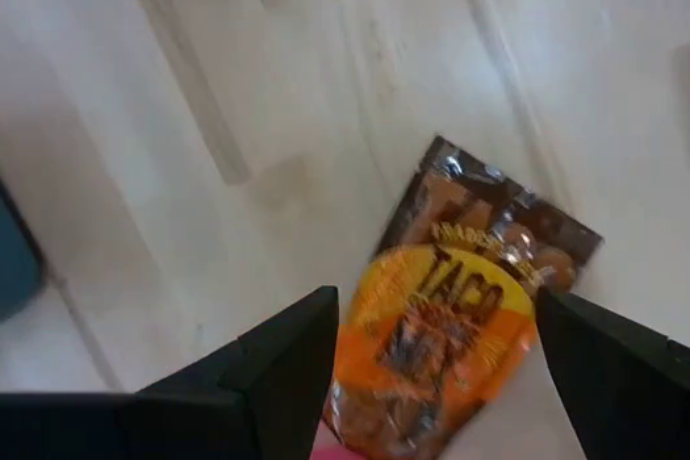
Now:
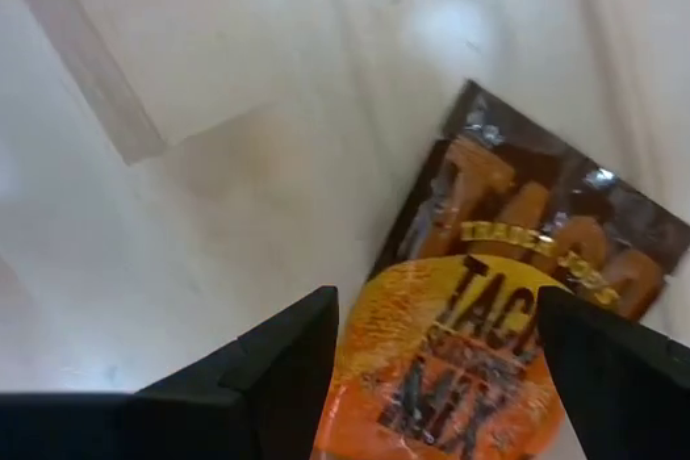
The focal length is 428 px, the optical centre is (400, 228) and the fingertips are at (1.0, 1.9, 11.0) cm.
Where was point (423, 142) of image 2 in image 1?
[408, 174]
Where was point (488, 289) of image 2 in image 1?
[452, 272]
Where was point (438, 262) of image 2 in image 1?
[417, 251]
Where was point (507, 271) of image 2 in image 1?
[465, 260]
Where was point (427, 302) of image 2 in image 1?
[410, 278]
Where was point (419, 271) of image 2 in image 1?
[405, 256]
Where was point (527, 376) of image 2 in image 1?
[481, 336]
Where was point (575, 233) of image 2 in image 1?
[512, 235]
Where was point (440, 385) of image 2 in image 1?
[419, 338]
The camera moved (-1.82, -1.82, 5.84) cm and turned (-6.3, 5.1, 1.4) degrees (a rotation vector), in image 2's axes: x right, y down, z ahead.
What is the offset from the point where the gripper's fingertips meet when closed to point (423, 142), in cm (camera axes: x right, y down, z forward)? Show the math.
Match in image 1: (408, 174)
Lens distortion: small
Corrected for the turn = (408, 174) rotated by (6.3, -5.1, -1.4) degrees = (368, 125)
Shift in x = 368 - 423 = -55 px
Pixels from centre = 368 - 400 = -32 px
Depth = (focal length * move right - pixels from centre * move ahead) / shift = (428 * (-1.82) - (-32) * 5.84) / (-55) = (-778.96 - (-186.88)) / (-55) = -592.08 / (-55) = 10.8 cm
Right of the camera = (x - centre x) * depth / focal length = (423 - 400) * 10.8 / 428 = 0.6 cm
Down from the camera = (y - centre y) * depth / focal length = (142 - 228) * 10.8 / 428 = -2.2 cm
Offset = (right, down, depth) - fingertips = (0.6, -2.2, 10.8) - (1.0, 1.9, 11.0) = (-0.4, -4.1, -0.2) cm
Would closing now pinch that exact spot? no
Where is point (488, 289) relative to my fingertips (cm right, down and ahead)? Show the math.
Match in image 1: (452, 272)
Lens distortion: small
Corrected for the turn = (452, 272) rotated by (6.3, -5.1, -1.4) degrees = (414, 224)
Shift in x = 414 - 488 = -74 px
Pixels from centre = 414 - 400 = 14 px
Depth = (focal length * move right - pixels from centre * move ahead) / shift = (428 * (-1.82) - 14 * 5.84) / (-74) = (-778.96 - 81.76) / (-74) = -860.72 / (-74) = 11.6 cm
Right of the camera = (x - centre x) * depth / focal length = (488 - 400) * 11.6 / 428 = 2.4 cm
Down from the camera = (y - centre y) * depth / focal length = (289 - 228) * 11.6 / 428 = 1.7 cm
Offset = (right, down, depth) - fingertips = (2.4, 1.7, 11.6) - (1.0, 1.9, 11.0) = (1.4, -0.2, 0.6) cm
Would closing now pinch that exact spot? maybe
